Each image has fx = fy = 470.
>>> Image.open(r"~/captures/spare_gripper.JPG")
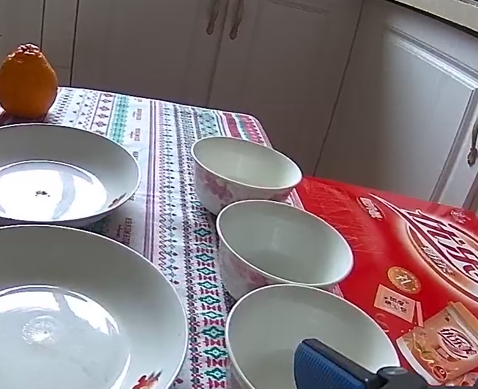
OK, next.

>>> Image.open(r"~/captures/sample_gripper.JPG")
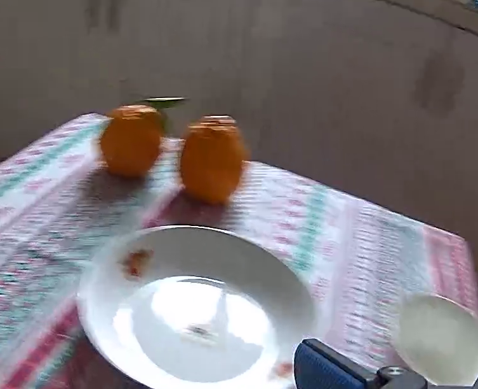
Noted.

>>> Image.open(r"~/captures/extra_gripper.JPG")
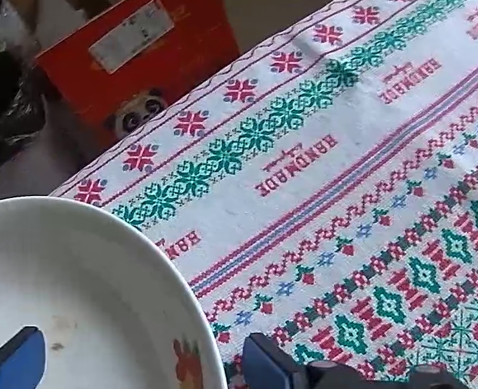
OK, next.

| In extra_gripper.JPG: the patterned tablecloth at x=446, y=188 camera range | 180 mm |
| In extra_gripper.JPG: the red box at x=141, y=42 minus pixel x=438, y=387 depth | 610 mm |
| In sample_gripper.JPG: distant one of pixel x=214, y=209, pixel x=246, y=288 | pixel x=214, y=209 |
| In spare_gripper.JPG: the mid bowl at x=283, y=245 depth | 398 mm |
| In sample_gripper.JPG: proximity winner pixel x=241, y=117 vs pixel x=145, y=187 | pixel x=145, y=187 |
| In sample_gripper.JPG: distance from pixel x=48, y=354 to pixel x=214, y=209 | 253 mm |
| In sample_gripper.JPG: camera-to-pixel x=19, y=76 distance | 1217 mm |
